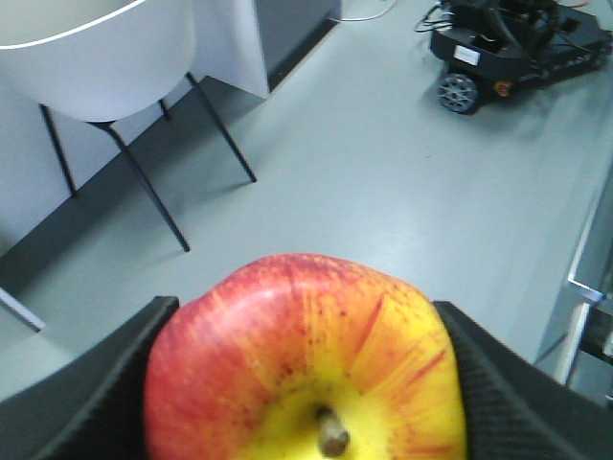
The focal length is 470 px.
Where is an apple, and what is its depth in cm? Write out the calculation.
Location: (306, 364)
Edge pixels: (149, 356), (454, 356)
Apparent size = 454 − 149 = 305 px
Actual size ≈ 6.4 cm
Depth = focal length × actual size ÷ apparent size = 470 × 6.4 ÷ 305 = 9.9 cm
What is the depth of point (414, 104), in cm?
189.5
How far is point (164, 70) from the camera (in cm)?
118.4
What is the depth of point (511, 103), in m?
1.875
